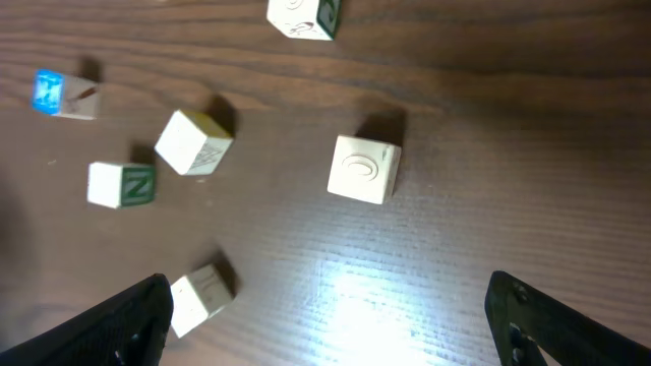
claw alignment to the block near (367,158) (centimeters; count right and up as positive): (2.2, 1.3)
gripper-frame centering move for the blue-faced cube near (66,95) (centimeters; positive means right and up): (-19.7, 2.7)
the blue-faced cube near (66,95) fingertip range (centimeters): 27.0
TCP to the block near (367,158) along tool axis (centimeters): 8.4
